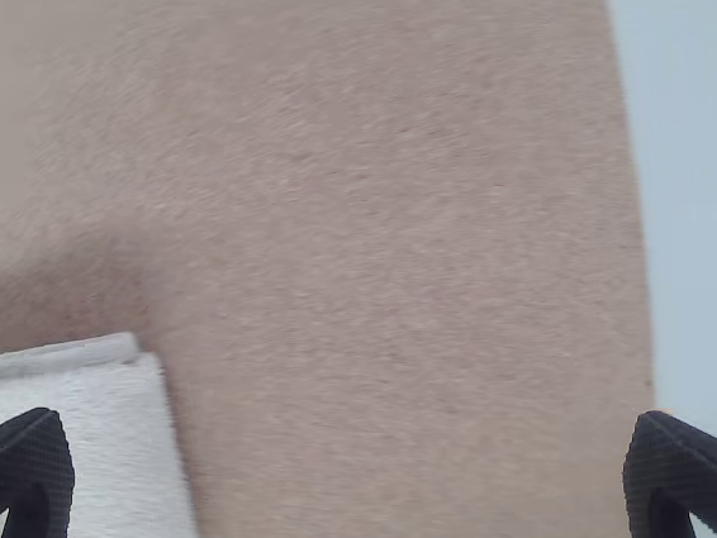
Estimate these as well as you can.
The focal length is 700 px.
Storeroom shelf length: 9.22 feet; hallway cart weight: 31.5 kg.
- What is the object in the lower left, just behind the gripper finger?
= A folded whitish cloth
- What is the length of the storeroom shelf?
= The storeroom shelf is 9.22 feet long.
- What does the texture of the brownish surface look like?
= It looks finely speckled and grainy.
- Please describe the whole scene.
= The camera looks down at a brownish-pink speckled surface, with a pale bluish-white strip along the right side. A whitish folded cloth lies at the lower left. Dark gripper fingers show in the two bottom corners.
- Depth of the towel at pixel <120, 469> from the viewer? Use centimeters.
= 24.3
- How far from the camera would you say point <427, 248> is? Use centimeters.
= 25.1
